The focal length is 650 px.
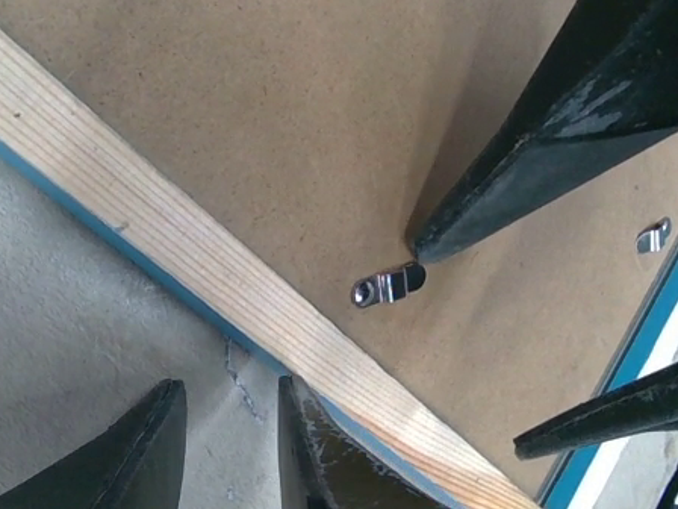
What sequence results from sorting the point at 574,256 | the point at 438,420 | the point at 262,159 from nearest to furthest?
the point at 262,159 < the point at 438,420 < the point at 574,256

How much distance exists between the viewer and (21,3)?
0.361ft

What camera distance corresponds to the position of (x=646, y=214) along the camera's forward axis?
0.244 meters

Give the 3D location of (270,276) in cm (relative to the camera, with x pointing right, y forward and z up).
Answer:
(-1.5, 13.7, -0.5)

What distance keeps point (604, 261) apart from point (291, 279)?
12.8 cm

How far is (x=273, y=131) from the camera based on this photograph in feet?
0.475

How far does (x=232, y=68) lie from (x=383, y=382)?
8.2 centimetres

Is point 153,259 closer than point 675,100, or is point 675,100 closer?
point 153,259

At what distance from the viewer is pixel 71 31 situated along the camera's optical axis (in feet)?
0.381

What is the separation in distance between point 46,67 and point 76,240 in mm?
35

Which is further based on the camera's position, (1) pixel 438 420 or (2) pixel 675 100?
(1) pixel 438 420

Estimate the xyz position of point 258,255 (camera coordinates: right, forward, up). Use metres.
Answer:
(-0.019, 0.147, 0.000)

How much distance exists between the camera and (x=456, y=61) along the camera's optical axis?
0.575 feet

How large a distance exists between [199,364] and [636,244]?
16.8 centimetres

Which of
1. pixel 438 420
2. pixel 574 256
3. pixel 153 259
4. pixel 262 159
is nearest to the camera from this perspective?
pixel 153 259

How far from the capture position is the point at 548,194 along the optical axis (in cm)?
16.5

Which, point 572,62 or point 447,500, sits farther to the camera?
point 447,500

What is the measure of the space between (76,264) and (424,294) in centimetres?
9.3

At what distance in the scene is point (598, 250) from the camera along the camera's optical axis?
22.9cm

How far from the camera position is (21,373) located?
12.6 cm

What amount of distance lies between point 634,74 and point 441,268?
0.069 m

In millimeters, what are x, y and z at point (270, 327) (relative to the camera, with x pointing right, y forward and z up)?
(-15, 139, -16)

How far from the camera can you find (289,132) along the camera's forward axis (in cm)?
14.8
